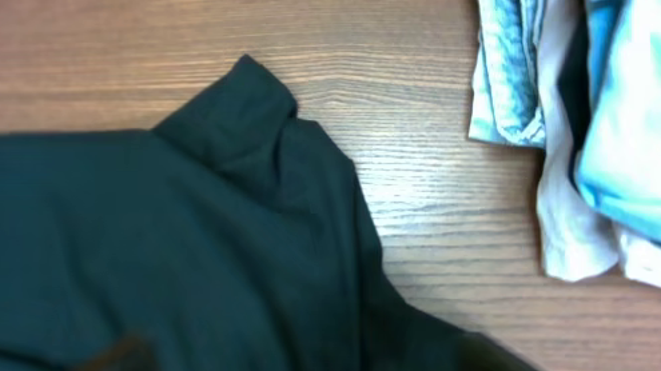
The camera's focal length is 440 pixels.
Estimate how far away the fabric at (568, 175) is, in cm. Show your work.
Physical span ~ 17.6 cm
Edges: (544, 11), (583, 278)
Apparent span = sqrt((583 - 544)**2 + (278 - 11)**2) = 270 px
Distance = focal length * physical span / apparent span = 440 * 17.6 / 270 = 28.7 cm
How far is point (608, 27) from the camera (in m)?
0.204
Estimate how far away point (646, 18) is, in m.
0.176
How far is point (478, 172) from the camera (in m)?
0.334
